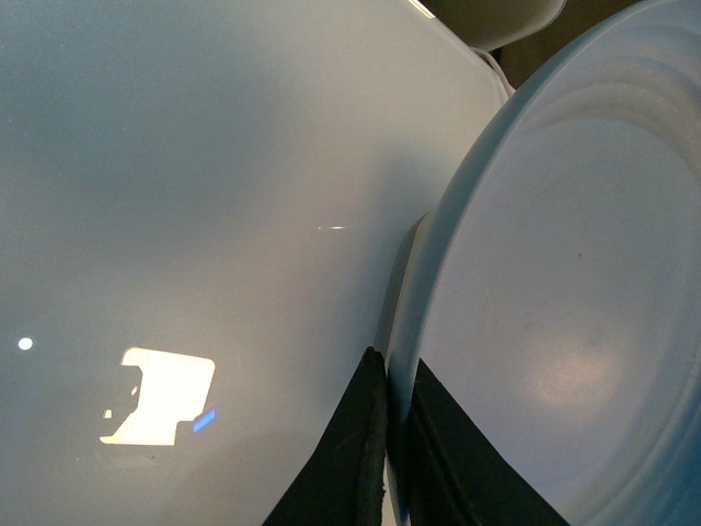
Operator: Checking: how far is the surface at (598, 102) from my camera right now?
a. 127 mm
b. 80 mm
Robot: a
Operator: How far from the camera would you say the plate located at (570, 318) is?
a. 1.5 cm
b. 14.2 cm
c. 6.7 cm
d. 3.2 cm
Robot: b
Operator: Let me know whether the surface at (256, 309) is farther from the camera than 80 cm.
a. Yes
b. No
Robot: b
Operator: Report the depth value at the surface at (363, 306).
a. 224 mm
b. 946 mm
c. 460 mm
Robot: c
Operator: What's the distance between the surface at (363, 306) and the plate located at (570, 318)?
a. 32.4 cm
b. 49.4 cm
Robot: a
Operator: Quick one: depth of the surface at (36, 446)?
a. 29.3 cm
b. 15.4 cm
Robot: a
